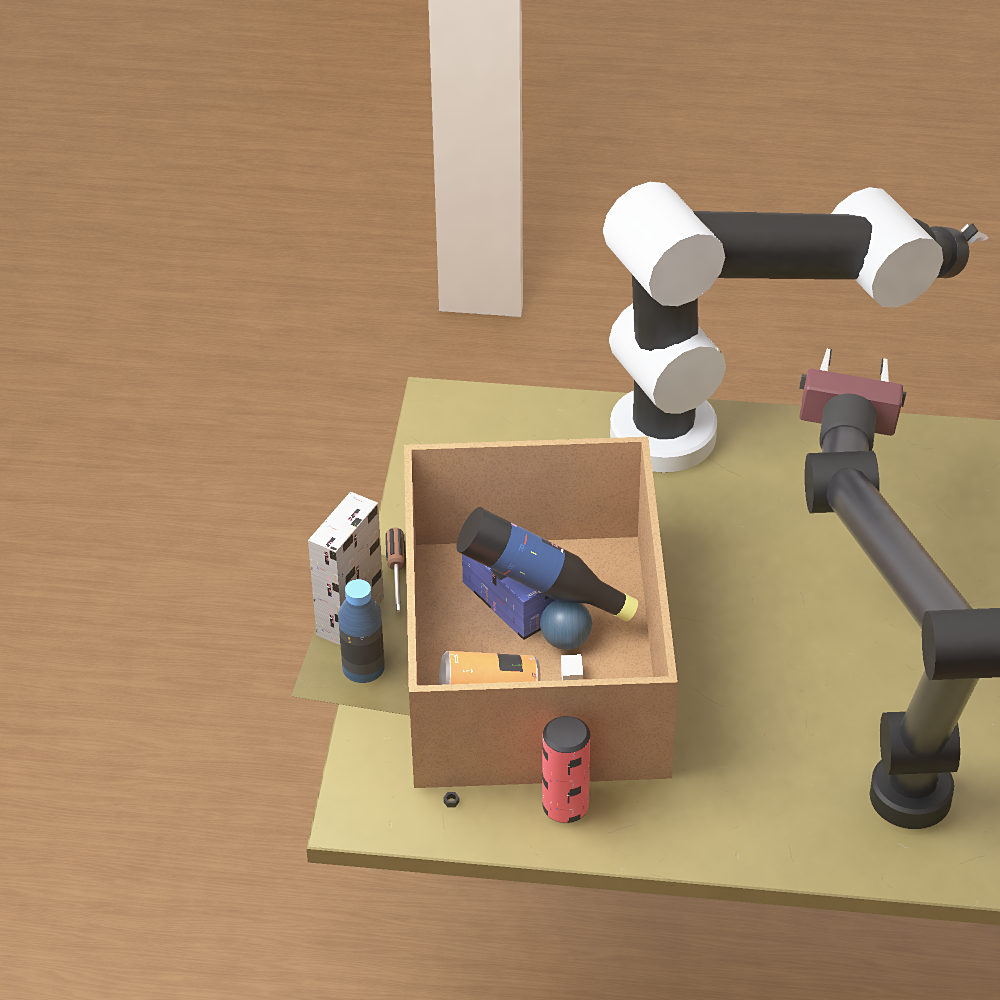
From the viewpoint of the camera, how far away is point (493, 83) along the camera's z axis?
4.32 m

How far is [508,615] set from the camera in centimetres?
311.4

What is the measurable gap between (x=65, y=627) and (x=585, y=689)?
1.53 metres

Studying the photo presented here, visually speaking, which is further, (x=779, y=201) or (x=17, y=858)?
(x=779, y=201)

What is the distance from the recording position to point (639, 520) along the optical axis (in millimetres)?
3195

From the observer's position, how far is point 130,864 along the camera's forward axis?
3.80 metres

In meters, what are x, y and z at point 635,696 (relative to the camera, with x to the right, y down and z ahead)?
(0.152, 0.221, 2.854)

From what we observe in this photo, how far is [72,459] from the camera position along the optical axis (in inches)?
174.14

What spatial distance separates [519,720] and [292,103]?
255.3 cm

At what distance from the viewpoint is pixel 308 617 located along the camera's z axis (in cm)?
415.3

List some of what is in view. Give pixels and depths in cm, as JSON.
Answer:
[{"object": "block", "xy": [571, 667], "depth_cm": 305.0}, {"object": "screwdriver", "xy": [395, 557], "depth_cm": 318.5}]

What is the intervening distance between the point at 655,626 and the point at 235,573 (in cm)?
137.0

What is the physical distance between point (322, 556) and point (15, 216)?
2119mm

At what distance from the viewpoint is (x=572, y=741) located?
282.7cm

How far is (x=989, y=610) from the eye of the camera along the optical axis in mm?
2578

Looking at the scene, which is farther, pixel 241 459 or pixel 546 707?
pixel 241 459

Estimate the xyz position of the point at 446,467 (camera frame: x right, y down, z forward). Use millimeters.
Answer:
(-66, -40, 3134)

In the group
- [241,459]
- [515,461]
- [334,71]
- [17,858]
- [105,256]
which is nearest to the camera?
[515,461]
